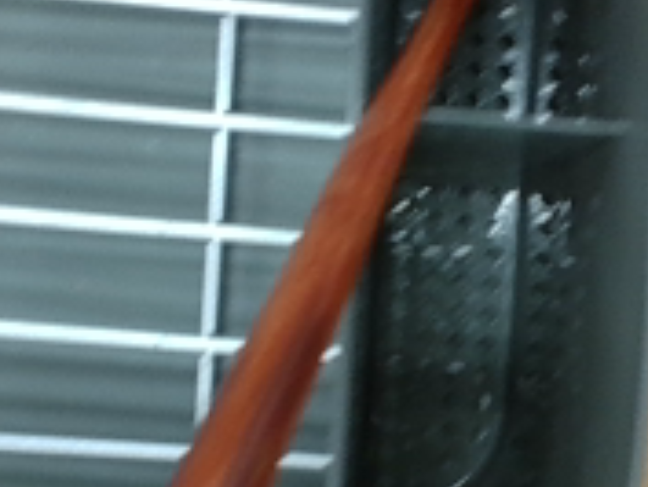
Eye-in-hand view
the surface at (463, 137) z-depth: 223 millimeters
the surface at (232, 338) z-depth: 310 millimeters
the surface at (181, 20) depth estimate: 311 millimeters
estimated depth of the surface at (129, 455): 310 millimeters
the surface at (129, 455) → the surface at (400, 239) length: 96 millimeters
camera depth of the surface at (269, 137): 310 millimeters
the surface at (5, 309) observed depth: 313 millimeters
